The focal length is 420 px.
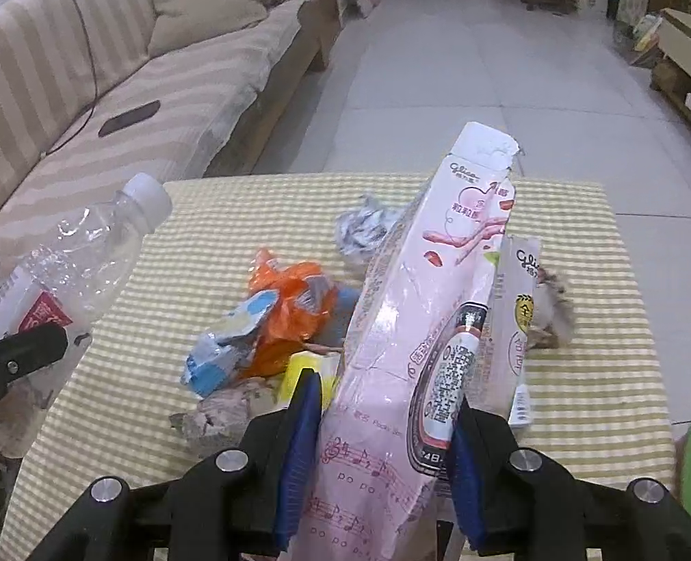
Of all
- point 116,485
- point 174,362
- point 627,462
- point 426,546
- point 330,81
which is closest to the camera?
point 116,485

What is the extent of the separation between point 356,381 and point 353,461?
0.071 ft

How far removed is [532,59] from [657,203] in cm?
109.4

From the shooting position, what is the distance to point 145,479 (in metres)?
0.269

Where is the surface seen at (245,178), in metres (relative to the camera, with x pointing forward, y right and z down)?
(0.488, -0.122, -0.122)

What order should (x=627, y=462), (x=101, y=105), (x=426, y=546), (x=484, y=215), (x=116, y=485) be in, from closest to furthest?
(x=116, y=485), (x=426, y=546), (x=484, y=215), (x=627, y=462), (x=101, y=105)

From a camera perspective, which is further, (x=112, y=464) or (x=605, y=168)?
(x=605, y=168)

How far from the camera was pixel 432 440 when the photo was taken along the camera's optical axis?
0.091m

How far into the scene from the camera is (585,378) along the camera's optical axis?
268mm

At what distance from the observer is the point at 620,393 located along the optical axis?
0.253 metres

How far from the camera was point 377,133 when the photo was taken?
1348mm

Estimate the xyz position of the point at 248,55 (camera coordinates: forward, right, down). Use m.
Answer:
(1.026, -0.278, -0.619)

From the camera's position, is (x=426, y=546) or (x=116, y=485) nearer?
(x=116, y=485)

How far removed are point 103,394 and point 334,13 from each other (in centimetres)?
232.3

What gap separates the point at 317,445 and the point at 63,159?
1.048 meters

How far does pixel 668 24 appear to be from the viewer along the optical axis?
3.587 ft

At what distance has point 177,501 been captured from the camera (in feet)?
0.214

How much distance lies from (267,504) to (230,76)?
105.2cm

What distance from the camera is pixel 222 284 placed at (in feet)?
1.262

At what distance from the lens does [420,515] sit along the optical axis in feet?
0.279

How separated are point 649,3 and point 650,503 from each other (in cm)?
287.5

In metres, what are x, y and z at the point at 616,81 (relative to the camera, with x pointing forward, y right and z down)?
(1.458, 1.209, -0.908)
